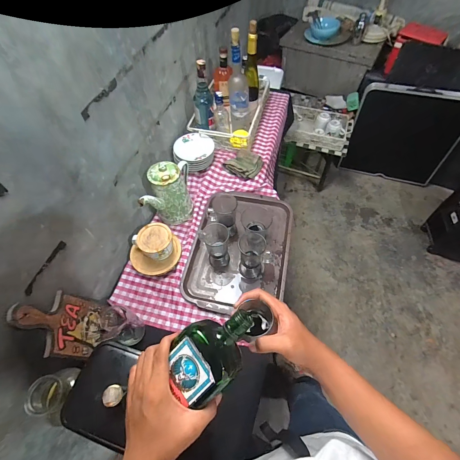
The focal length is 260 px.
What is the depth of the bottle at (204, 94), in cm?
96.5
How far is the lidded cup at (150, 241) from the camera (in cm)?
80.4
